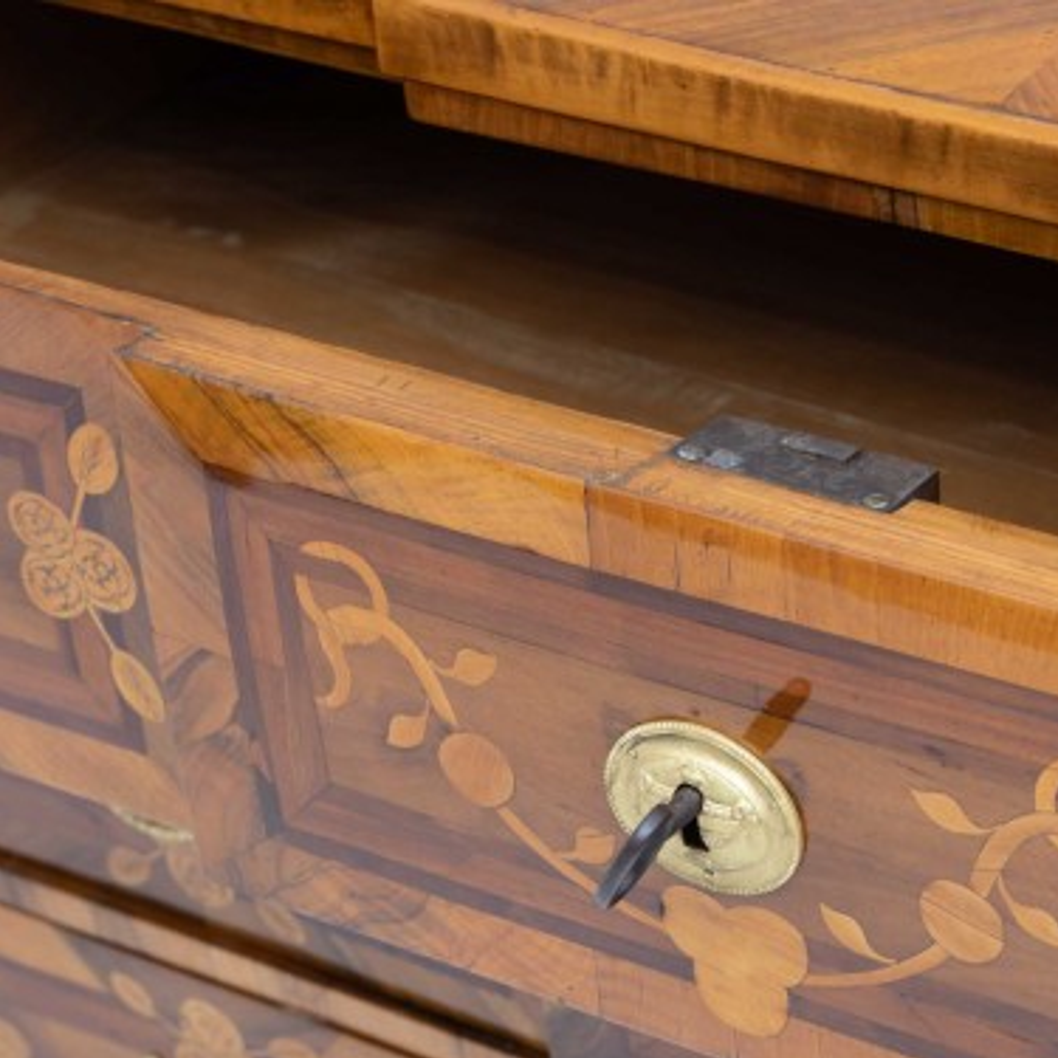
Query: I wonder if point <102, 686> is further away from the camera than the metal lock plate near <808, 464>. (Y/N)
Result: Y
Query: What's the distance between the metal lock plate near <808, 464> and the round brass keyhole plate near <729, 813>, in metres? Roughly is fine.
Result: about 0.1m
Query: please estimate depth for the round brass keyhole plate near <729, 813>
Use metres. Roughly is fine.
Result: about 1.2m
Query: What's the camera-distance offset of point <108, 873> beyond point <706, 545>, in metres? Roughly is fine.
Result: about 0.4m
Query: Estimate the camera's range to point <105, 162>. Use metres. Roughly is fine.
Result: about 1.5m
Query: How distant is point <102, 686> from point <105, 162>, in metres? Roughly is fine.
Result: about 0.2m
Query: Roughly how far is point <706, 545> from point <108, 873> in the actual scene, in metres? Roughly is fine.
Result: about 0.4m
